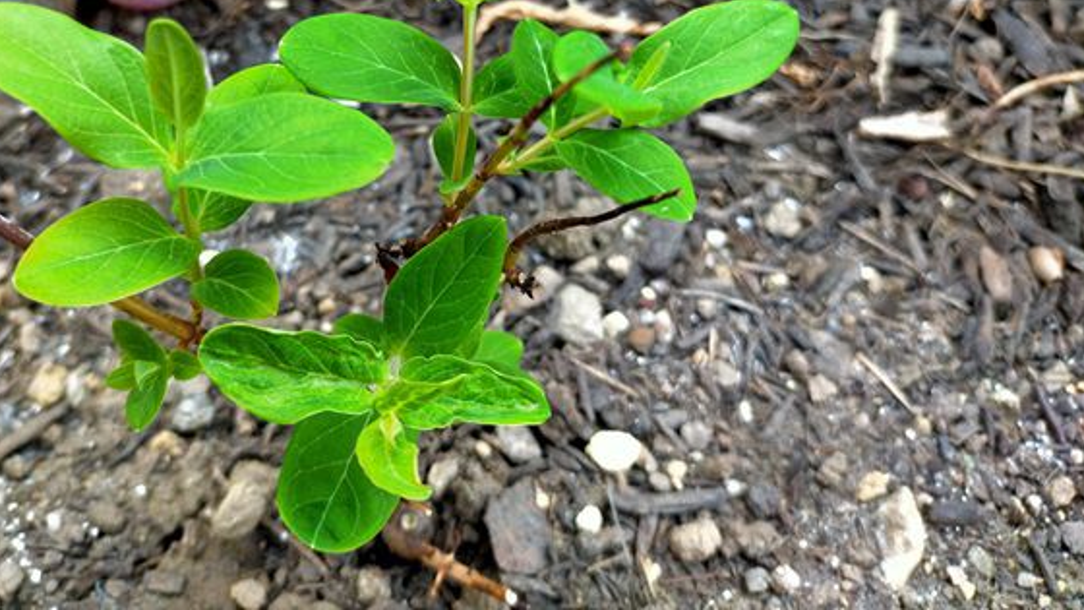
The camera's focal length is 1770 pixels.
> Is the plant stem at [465, 90] or the surface at [372, 227] the nearer one?
A. the surface at [372, 227]
B. the plant stem at [465, 90]
B
> Say the depth of the green leaf at [285, 150].
A. 397 millimetres
B. 236 millimetres
C. 83 millimetres
D. 140 millimetres
A
> Tell me the distance between the dried stick at [502, 155] and the green plant at [347, 152].
A. 17 millimetres
B. 31 millimetres
C. 54 millimetres
D. 96 millimetres
C
> Need depth of the dried stick at [502, 155] from the camera.
A. 434 millimetres
B. 861 millimetres
C. 219 millimetres
A
> What is the depth value of the green plant at [347, 152]?
A. 223 millimetres
B. 393 millimetres
B
> Looking at this photo, what's the depth of the surface at [614, 432]?
A. 915 millimetres
B. 1470 millimetres
C. 355 millimetres
D. 570 millimetres
D
